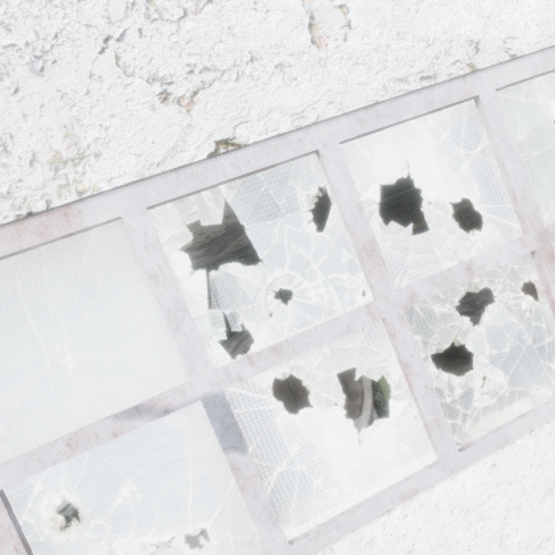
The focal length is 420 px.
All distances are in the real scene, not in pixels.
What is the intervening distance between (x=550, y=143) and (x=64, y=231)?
87.4 ft

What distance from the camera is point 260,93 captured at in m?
2.78

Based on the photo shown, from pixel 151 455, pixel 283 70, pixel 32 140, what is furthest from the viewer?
pixel 151 455

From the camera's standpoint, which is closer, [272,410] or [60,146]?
[60,146]

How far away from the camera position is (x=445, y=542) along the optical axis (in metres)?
2.62

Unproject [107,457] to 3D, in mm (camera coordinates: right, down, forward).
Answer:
(-7244, 7755, 17260)

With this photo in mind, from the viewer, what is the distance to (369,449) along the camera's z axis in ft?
31.6

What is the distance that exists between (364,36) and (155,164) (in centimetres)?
163

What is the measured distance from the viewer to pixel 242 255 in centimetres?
2120

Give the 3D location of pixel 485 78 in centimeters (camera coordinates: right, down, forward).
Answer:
(148, -139, 319)

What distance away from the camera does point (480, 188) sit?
24621 mm

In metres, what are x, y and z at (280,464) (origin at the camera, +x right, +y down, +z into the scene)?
(0.07, 4.13, 8.84)

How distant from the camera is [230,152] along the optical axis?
8.92ft

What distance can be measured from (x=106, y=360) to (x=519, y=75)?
63.5ft

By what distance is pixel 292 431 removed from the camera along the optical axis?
29.5 feet

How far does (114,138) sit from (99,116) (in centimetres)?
14

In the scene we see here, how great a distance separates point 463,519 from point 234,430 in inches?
66.1

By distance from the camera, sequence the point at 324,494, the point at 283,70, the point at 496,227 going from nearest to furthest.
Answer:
the point at 283,70 < the point at 324,494 < the point at 496,227

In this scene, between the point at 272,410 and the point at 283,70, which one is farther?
the point at 272,410

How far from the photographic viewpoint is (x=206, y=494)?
1077 cm

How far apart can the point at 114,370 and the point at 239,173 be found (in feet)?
61.3

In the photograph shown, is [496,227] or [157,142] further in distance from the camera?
[496,227]

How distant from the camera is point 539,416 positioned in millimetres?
2936
